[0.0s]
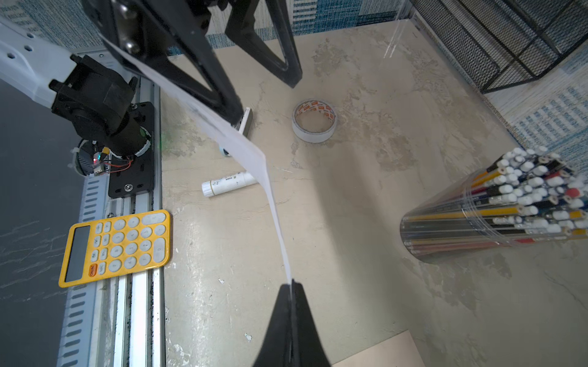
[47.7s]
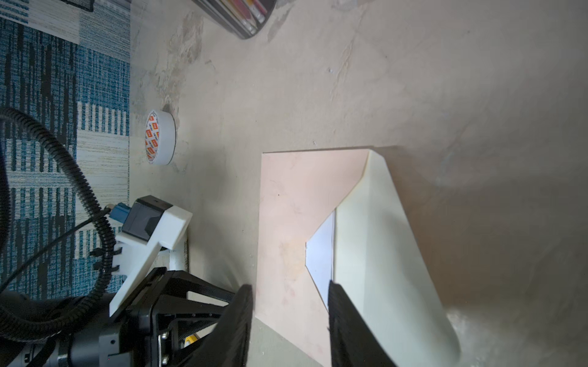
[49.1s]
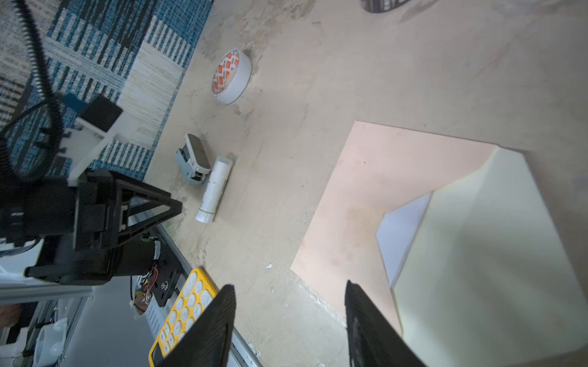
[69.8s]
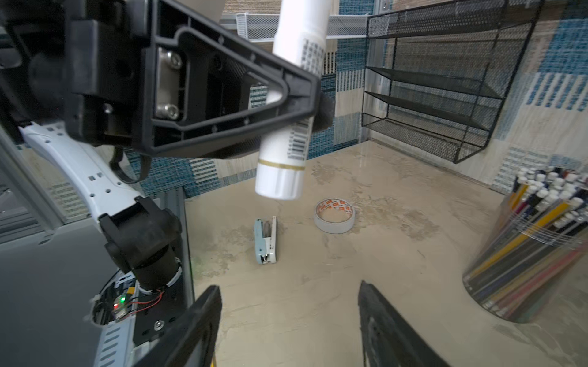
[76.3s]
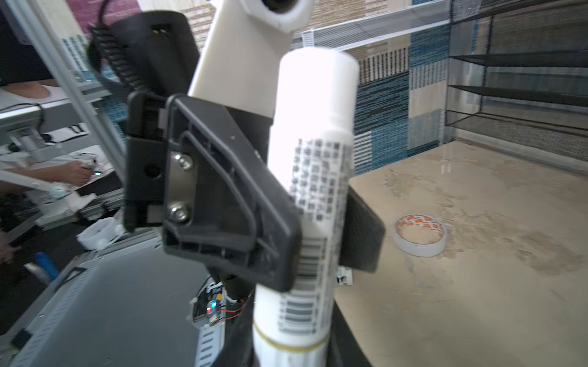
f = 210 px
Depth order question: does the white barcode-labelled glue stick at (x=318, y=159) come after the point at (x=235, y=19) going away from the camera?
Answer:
No.
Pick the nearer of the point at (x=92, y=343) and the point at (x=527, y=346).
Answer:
point at (x=527, y=346)
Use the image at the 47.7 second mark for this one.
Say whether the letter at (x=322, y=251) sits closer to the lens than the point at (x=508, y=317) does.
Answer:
No.
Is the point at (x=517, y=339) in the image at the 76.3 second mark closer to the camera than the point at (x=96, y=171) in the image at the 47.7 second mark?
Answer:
Yes.
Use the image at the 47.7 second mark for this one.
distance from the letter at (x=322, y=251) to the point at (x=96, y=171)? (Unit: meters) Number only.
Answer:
0.701
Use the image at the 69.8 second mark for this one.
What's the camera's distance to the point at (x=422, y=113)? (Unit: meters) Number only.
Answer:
0.669
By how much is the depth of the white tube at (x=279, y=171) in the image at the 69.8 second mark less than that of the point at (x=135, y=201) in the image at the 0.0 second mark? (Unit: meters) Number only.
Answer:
0.264
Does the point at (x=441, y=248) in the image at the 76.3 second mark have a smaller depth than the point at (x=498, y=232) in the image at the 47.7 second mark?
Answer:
No.
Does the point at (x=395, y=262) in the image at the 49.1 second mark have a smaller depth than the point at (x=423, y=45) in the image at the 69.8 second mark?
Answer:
Yes.
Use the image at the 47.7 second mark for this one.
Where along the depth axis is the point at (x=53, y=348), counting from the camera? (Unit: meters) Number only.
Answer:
0.164
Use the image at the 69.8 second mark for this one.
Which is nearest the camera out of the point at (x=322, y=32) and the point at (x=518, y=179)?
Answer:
point at (x=322, y=32)
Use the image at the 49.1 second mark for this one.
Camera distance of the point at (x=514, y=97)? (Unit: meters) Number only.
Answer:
0.145
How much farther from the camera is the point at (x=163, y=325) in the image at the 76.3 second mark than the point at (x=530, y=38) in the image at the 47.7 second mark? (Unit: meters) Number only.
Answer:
0.291
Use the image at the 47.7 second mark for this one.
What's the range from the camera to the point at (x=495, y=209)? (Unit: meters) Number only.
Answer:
0.102
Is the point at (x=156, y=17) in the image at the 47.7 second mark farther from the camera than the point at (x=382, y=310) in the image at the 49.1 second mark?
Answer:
Yes.
